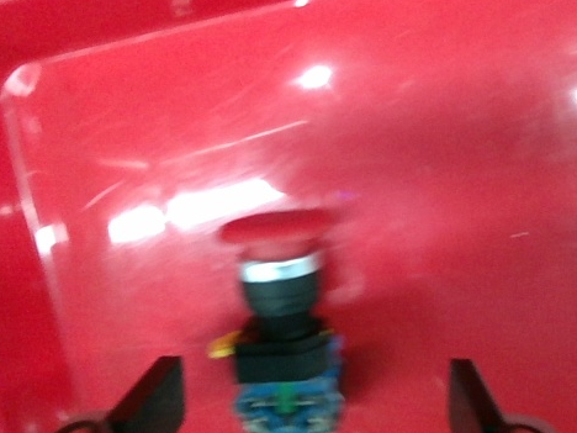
[request] Which half of the frame is the worse place to drop a tool that must not touch the part of the red tray at (x=565, y=215), left or right?
[reply] Right
[request] From the viewpoint of someone looking back toward the camera, is the red tray at (x=565, y=215) on their right or left?
[reply] Left
